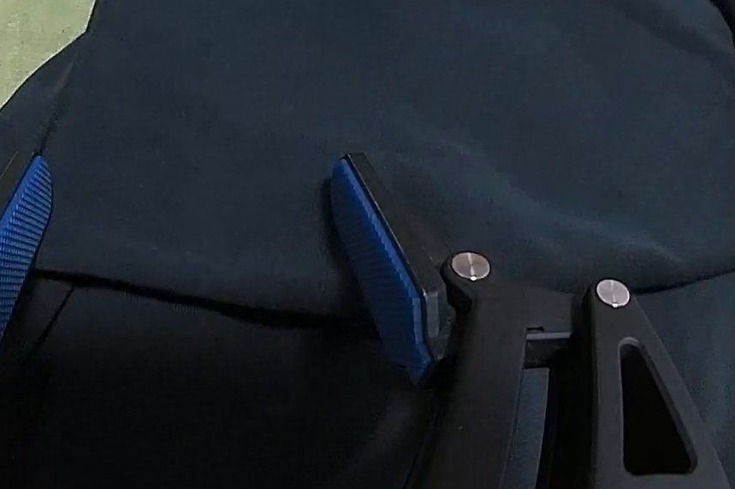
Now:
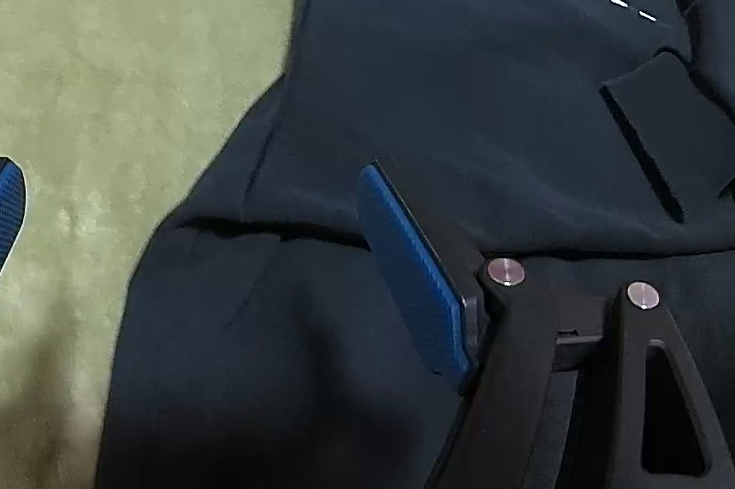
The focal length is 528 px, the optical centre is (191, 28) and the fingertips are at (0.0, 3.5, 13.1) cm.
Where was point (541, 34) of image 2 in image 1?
out of view
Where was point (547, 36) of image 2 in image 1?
out of view
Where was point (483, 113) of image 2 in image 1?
[414, 71]
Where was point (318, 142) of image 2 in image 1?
[129, 120]
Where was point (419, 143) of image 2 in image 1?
[303, 120]
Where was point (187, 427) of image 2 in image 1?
out of view
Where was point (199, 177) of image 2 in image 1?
out of view
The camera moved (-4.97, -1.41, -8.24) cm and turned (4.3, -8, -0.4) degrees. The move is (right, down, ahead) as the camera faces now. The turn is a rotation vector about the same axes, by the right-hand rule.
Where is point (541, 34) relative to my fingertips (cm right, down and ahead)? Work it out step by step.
In image 1: out of view, so can't triangulate
Depth ≈ 24.3 cm
Right of the camera ≈ 19.2 cm
Down from the camera ≈ 0.3 cm
Offset = (right, down, depth) - fingertips = (19.2, 0.3, 24.3) - (0.0, 3.5, 13.1) = (19.2, -3.2, 11.2) cm
Would the fingertips close on that exact spot? no
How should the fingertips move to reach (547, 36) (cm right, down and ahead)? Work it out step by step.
In image 1: out of view, so can't triangulate
Depth ≈ 24.2 cm
Right of the camera ≈ 19.6 cm
Down from the camera ≈ 0.4 cm
Offset = (right, down, depth) - fingertips = (19.6, 0.4, 24.2) - (0.0, 3.5, 13.1) = (19.6, -3.1, 11.1) cm
Would the fingertips close on that exact spot? no
